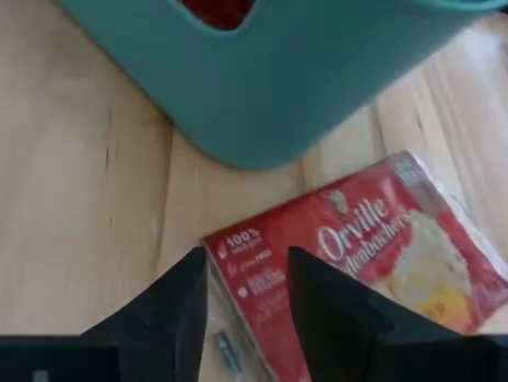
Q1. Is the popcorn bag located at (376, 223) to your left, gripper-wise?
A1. No

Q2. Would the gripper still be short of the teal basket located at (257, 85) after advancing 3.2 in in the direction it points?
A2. No

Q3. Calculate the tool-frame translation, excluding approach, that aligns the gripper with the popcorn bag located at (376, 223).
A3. Move 7.5 cm right and 2.2 cm down.

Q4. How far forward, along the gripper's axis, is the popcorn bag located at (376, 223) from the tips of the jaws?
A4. 7.6 cm more.

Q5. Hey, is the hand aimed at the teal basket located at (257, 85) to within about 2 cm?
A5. No

